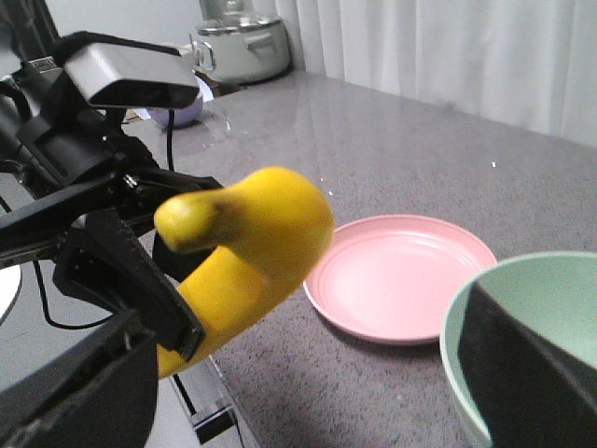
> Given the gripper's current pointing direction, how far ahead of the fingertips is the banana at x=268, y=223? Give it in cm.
Approx. 5.3cm.
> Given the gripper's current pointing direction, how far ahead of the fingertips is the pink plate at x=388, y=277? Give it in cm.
Approx. 34.6cm.
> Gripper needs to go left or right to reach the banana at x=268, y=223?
Left.
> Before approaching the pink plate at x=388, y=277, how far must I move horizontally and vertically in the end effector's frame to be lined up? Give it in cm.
9.5cm right, 17.0cm down.
